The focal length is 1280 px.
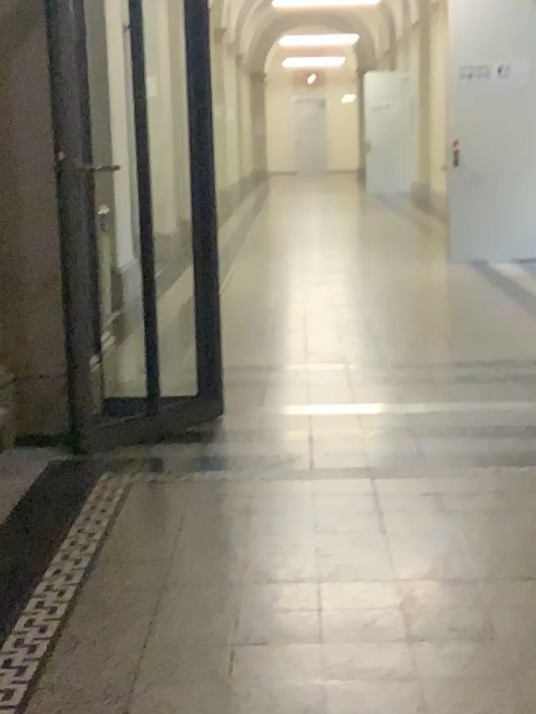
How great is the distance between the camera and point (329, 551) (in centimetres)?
351

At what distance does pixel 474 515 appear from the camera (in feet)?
12.4

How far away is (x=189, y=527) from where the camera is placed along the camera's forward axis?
12.3 ft

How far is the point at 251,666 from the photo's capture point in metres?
2.76

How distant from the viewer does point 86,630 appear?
9.83 feet

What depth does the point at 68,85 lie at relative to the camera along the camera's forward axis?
14.6 feet

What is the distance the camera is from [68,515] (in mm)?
3882

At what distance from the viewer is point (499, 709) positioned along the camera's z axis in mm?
2512
